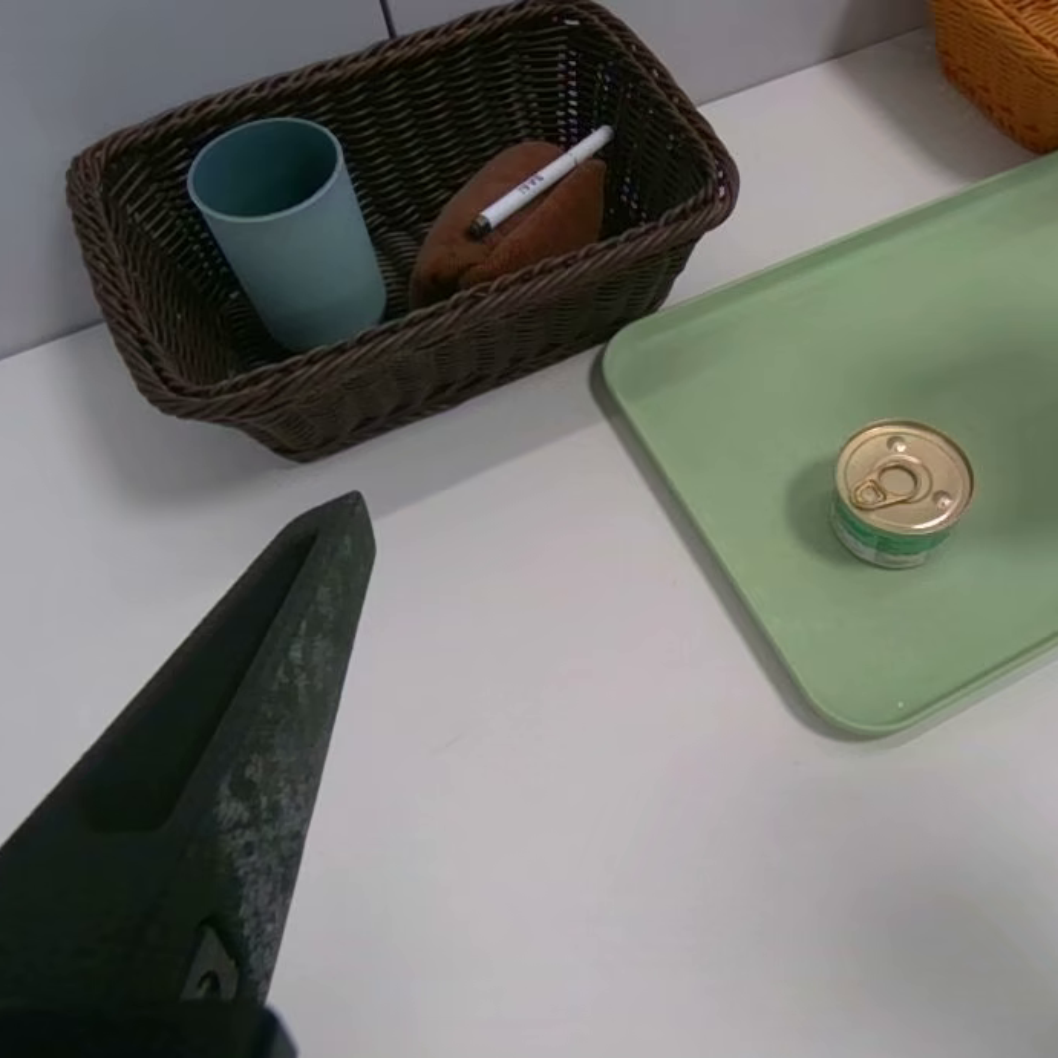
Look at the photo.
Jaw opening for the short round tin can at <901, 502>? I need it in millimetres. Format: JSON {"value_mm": 62}
